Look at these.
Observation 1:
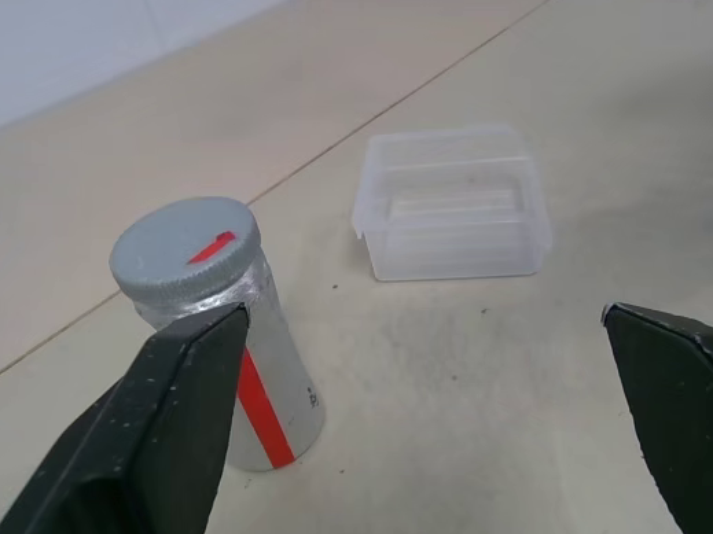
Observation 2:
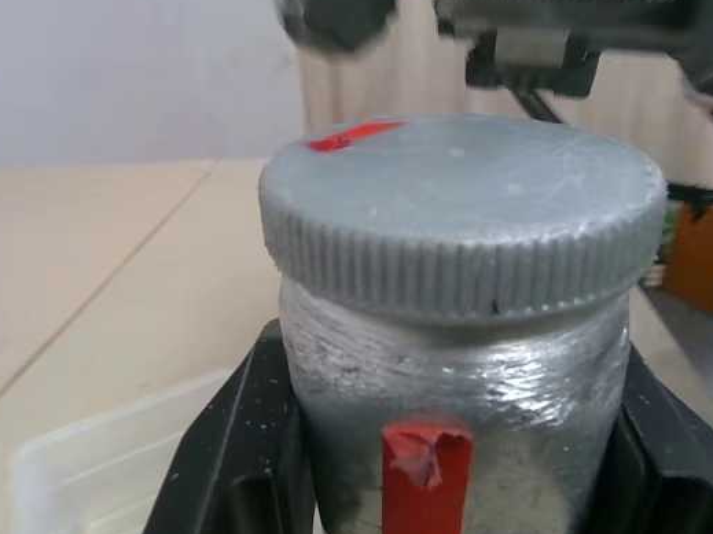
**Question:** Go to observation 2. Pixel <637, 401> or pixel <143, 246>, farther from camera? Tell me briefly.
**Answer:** Of pixel <637, 401> and pixel <143, 246>, the more distant from the viewpoint is pixel <143, 246>.

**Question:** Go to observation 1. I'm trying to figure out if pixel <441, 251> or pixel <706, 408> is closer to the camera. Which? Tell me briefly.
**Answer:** Out of pixel <441, 251> and pixel <706, 408>, closest to the camera is pixel <706, 408>.

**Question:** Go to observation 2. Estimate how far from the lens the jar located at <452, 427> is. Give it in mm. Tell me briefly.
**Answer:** The range from the camera to the jar located at <452, 427> is 57 mm.

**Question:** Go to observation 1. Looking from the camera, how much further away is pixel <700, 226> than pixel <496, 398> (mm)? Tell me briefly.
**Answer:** The depth gap between pixel <496, 398> and the farther pixel <700, 226> is 58 mm.

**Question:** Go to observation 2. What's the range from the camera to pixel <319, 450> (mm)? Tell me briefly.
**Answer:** From where the picture was taken, pixel <319, 450> is about 68 mm away.

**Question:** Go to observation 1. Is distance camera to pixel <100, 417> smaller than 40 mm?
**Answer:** No.

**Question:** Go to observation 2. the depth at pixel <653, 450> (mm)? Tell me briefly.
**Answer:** Pixel <653, 450> is at a depth of 59 mm.

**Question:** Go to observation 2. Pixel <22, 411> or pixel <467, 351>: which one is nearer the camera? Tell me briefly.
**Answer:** Of pixel <22, 411> and pixel <467, 351>, the shallower in depth is pixel <467, 351>.

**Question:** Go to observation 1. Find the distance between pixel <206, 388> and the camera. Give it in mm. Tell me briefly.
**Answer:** The range from the camera to pixel <206, 388> is 80 mm.

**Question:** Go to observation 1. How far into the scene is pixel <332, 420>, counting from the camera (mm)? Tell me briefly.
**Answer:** The z-distance from the camera to pixel <332, 420> is 229 mm.

